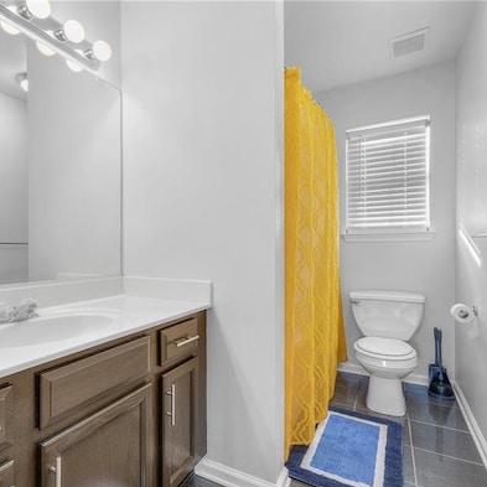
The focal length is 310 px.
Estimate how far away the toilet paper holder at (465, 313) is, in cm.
176.6
